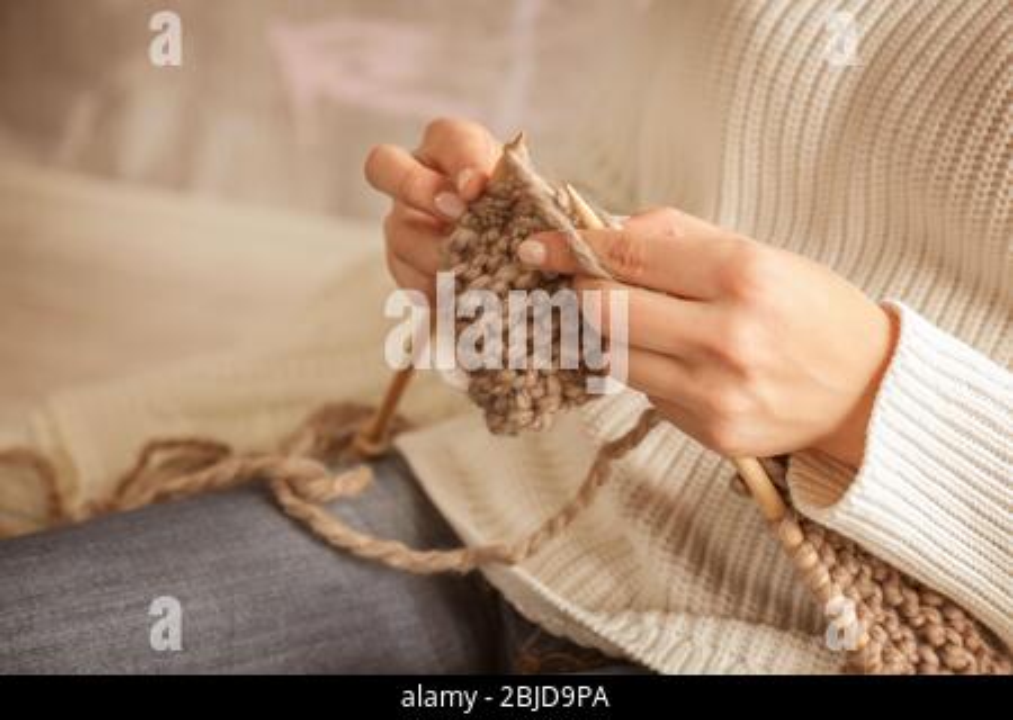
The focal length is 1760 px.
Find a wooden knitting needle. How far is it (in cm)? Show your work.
Pixel: (741, 464)
Endpoints: (566, 185), (777, 518)
Size in pixels = sqrt((777 - 566)**2 + (518 - 185)**2) = 394 px
Actual size ~ 15.5 cm
Depth = focal length * actual size / size in pixels = 1760 * 15.5 / 394 = 69.2 cm
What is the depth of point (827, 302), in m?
0.664
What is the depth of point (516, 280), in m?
0.682
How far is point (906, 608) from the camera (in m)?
0.717
